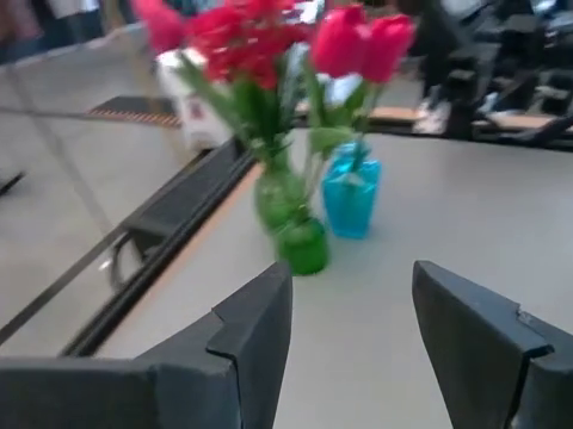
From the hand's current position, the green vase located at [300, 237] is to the left.
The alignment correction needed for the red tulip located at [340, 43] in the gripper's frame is 0.1in right and 3.0in up.
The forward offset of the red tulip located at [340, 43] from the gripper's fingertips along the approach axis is 7.0in.
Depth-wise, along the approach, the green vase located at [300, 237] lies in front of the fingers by 13.1in.
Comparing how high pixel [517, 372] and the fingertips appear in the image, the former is lower.
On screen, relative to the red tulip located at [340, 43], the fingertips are lower.
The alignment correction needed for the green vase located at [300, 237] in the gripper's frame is 1.3in left and 4.9in down.
